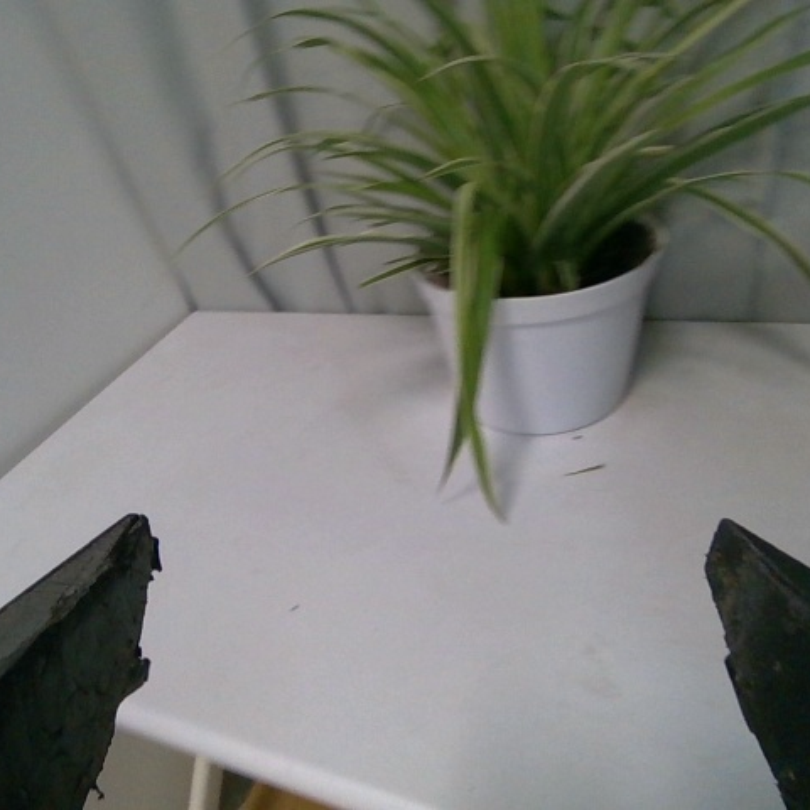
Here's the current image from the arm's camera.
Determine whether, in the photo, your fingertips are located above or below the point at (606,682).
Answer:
above
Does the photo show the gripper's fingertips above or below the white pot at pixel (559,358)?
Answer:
below
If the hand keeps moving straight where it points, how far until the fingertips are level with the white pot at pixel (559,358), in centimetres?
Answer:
35.1 cm
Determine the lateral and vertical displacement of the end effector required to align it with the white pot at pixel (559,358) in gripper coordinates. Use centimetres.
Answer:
13.3 cm right; 13.3 cm down
